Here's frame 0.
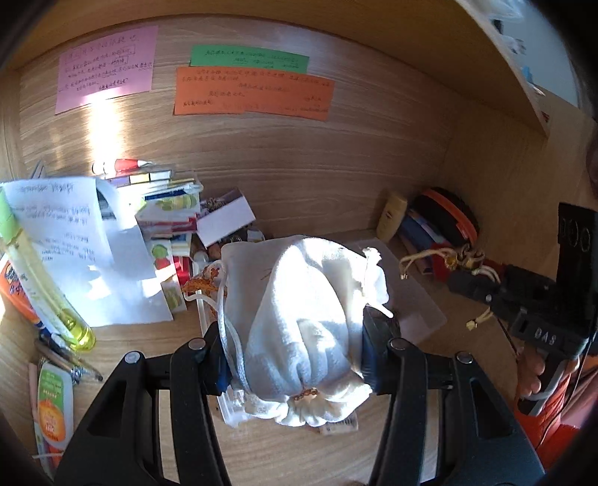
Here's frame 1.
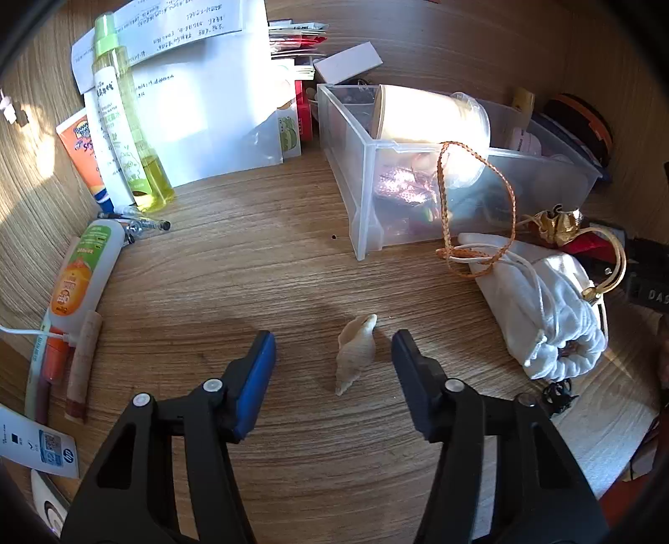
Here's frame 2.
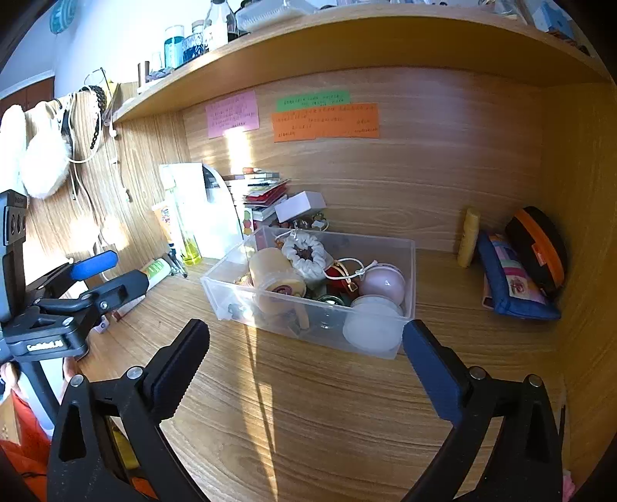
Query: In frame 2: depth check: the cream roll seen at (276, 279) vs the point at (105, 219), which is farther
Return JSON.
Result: {"estimate": "point at (105, 219)"}
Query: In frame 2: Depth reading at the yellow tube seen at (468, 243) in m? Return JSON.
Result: {"estimate_m": 0.337}
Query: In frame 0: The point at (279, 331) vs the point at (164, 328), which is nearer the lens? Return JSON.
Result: {"estimate": "point at (279, 331)"}
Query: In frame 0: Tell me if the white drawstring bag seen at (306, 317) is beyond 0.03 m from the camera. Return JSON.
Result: {"estimate": true}
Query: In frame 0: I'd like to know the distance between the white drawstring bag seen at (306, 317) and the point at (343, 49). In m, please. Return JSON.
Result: {"estimate_m": 0.333}
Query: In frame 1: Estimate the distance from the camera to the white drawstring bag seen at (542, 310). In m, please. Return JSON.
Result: {"estimate_m": 0.086}
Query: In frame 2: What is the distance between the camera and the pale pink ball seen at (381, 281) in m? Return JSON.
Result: {"estimate_m": 0.276}
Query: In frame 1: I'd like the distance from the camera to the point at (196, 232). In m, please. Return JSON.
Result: {"estimate_m": 0.186}
